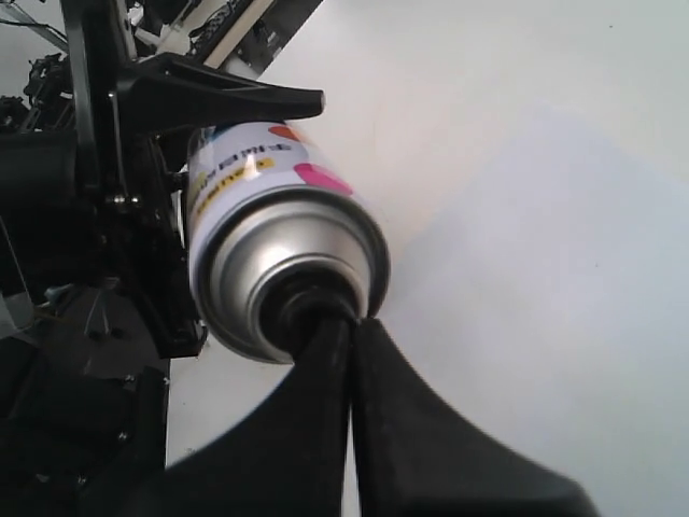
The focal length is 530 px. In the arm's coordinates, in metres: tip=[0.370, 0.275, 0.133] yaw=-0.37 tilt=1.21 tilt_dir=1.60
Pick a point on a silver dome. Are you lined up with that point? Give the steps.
Silver dome: at (301, 296)
Going straight down, the gripper lands at: (625, 508)
Gap right in the image ≈ -0.004 m
Gap up in the image ≈ 0.020 m
Image right, in the arm's axes = (cos(yaw), sin(yaw)) = (cos(-0.37), sin(-0.37)) = (0.932, -0.362)
Image up, in the arm's axes = (-sin(yaw), cos(yaw)) = (0.362, 0.932)
Move = gap right × image right + gap up × image up = -0.004 × (0.932, -0.362) + 0.020 × (0.362, 0.932) = (0.004, 0.020) m
Goal = tip + move = (0.370, 0.275) + (0.004, 0.020) = (0.374, 0.295) m
Length of the move = √(0.004² + 0.020²) = 0.02040 m
Lined up (within 0.02 m)? 0.02040 ≥ 0.02, so no
